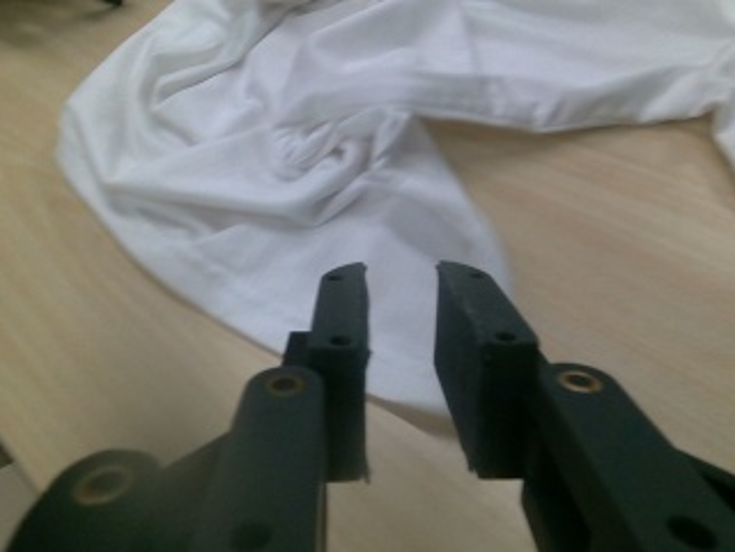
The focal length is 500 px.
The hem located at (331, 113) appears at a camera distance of 23.9 cm.
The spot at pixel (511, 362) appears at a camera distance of 7.5 cm.
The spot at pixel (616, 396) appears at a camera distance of 6.8 cm.
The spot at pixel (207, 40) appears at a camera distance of 27.5 cm.
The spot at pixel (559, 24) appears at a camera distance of 25.9 cm.
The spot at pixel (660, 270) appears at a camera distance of 17.9 cm.
